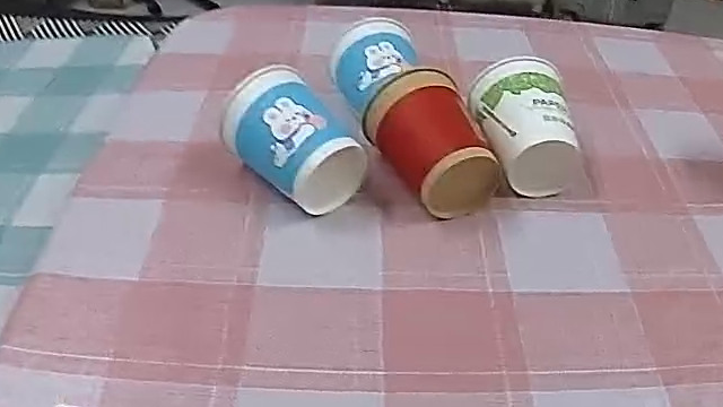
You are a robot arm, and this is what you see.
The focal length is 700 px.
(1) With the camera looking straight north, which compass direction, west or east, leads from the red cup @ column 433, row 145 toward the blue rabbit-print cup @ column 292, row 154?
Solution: west
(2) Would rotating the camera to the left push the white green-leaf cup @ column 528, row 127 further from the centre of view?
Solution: yes
